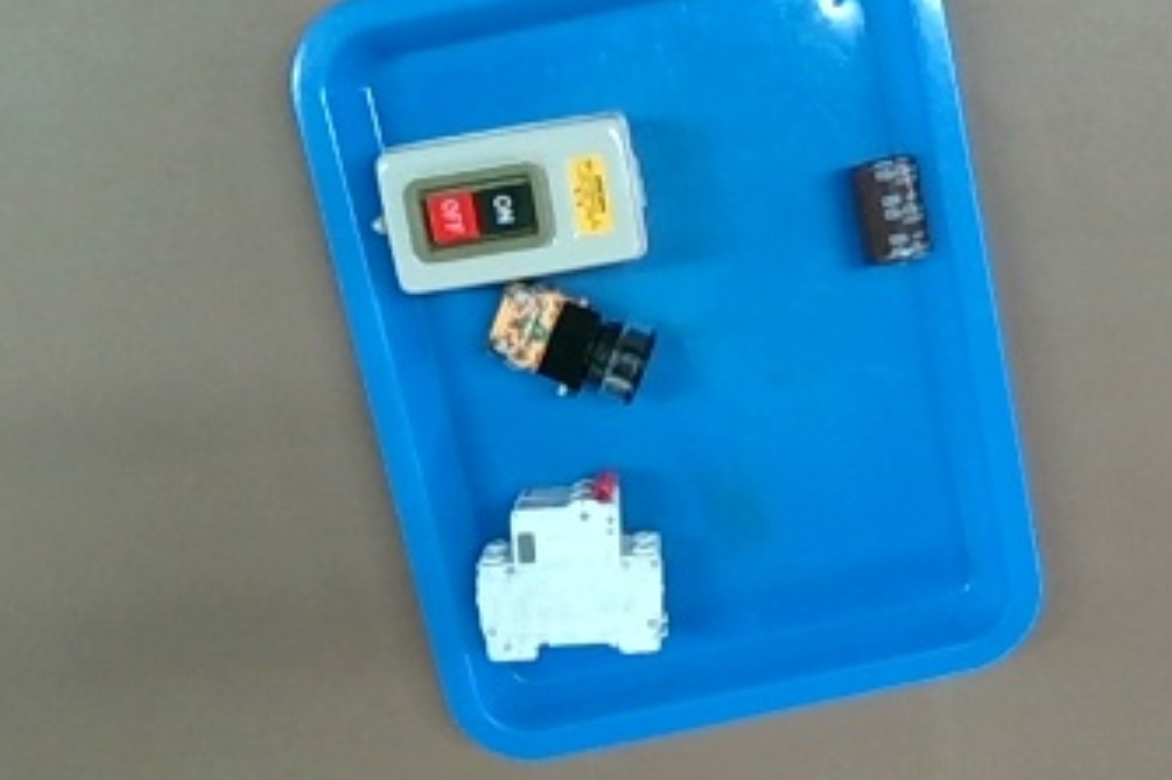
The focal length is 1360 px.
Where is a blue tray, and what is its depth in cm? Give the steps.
Position in the image: (816, 449)
Opposite edges: (368, 395), (984, 265)
Apparent size = √((984 - 368)² + (395 - 265)²) = 630 px
Actual size ≈ 26.2 cm
Depth = focal length · actual size / apparent size = 1360 · 26.2 / 630 = 56.6 cm
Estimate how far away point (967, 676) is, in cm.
62.6
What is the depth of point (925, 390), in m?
0.598
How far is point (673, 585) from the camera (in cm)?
61.4
